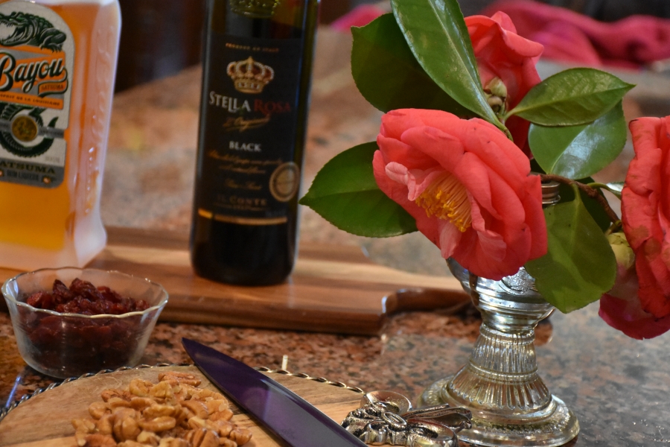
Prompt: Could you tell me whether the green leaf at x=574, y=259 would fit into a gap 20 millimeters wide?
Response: nope

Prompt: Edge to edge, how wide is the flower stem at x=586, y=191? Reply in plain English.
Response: Somewhere near 4 millimeters.

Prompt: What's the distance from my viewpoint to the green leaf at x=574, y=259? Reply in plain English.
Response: It's roughly 597 millimeters from the lens.

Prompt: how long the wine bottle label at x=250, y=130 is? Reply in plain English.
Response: Roughly 121 millimeters.

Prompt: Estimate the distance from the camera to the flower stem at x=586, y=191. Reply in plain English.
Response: I'd estimate 609 millimeters.

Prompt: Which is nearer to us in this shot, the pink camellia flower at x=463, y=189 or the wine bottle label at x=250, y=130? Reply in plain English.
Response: The pink camellia flower, I think.

